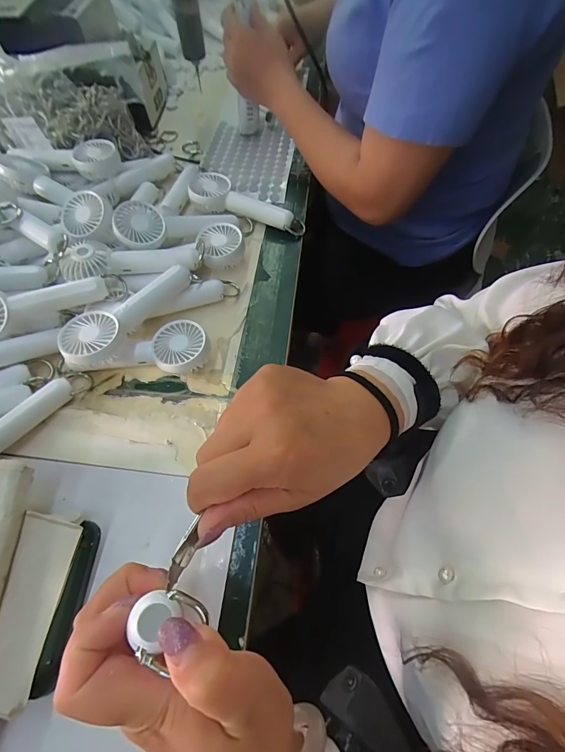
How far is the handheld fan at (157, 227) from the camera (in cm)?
44.4
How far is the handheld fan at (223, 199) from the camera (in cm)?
48.3
